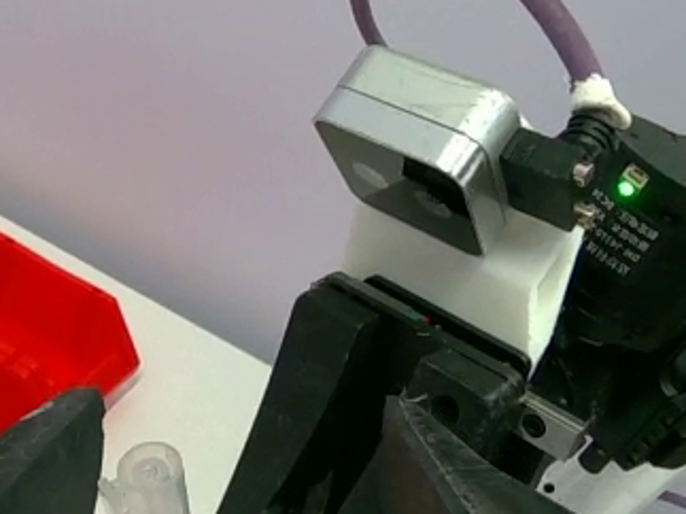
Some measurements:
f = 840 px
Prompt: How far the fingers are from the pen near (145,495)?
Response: Something like 0.021 meters.

